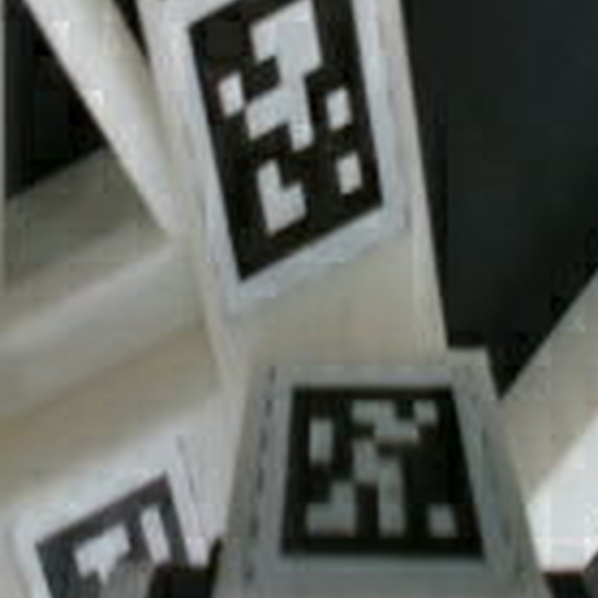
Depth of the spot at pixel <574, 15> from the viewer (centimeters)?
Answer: It's 17.9 centimeters away.
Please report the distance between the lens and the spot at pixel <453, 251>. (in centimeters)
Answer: Its depth is about 19.3 centimeters.
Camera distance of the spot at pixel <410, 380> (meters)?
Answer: Its depth is about 0.083 meters.
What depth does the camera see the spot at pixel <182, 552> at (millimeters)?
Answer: 108 millimeters or so.
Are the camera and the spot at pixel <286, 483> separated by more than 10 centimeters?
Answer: no
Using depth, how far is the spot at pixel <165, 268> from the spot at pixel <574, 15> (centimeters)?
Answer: I get 12.5 centimeters.
